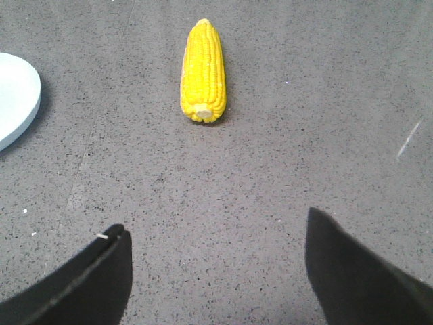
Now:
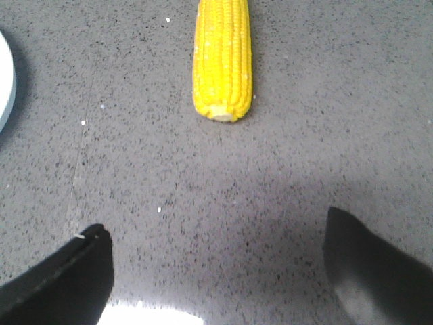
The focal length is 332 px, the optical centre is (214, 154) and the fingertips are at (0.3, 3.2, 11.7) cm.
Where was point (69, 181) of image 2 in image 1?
[76, 166]
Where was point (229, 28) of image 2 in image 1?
[207, 56]
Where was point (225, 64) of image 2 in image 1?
[205, 76]
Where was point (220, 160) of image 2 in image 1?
[202, 150]
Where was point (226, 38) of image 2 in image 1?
[205, 62]
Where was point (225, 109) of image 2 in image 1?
[205, 106]
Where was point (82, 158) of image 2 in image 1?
[88, 151]
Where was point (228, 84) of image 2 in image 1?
[207, 87]
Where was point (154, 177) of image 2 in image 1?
[148, 162]
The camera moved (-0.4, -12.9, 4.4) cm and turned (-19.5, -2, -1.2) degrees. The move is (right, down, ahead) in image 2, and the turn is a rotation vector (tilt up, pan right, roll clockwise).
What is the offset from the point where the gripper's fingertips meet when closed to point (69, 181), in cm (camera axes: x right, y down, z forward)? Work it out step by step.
Match in image 1: (76, 166)
Lens distortion: small
With the camera's turn undone = (76, 166) rotated by (19.5, 2, 1.2) degrees = (84, 47)
Disparity in y = 47 - 181 = -134 px
Pixels from centre = 47 - 154 = -107 px
Depth = (focal length × move down - pixels from centre × move ahead) / disparity = (332 × (-12.9) - (-107) × 4.4) / (-134) = (-4282.8 - (-470.8)) / (-134) = -3812 / (-134) = 28.4 cm
Right of the camera ≈ -12.3 cm
Down from the camera ≈ 2.2 cm
Offset = (right, down, depth) - fingertips = (-12.3, 2.2, 28.4) - (0.3, 3.2, 11.7) = (-12.6, -1.0, 16.7) cm
Between the fingers? no
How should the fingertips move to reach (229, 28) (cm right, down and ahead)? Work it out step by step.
Match in image 1: (207, 56)
Lens distortion: small
With the camera's turn undone = (207, 56) rotated by (19.5, 2, 1.2) degrees = (222, -87)
Disparity in y = -87 - 28 = -115 px
Pixels from centre = -87 - 154 = -241 px
Depth = (focal length × move down - pixels from centre × move ahead) / disparity = (332 × (-12.9) - (-241) × 4.4) / (-115) = (-4282.8 - (-1060.4)) / (-115) = -3222.4 / (-115) = 28.0 cm
Right of the camera = (x - centre x) × depth / focal length = (229 - 214) × 28.0 / 332 = 1.3 cm
Down from the camera = (y - centre y) × depth / focal length = (28 - 154) × 28.0 / 332 = -10.6 cm
Offset = (right, down, depth) - fingertips = (1.3, -10.6, 28.0) - (0.3, 3.2, 11.7) = (1.0, -13.8, 16.3) cm
Between the fingers? no
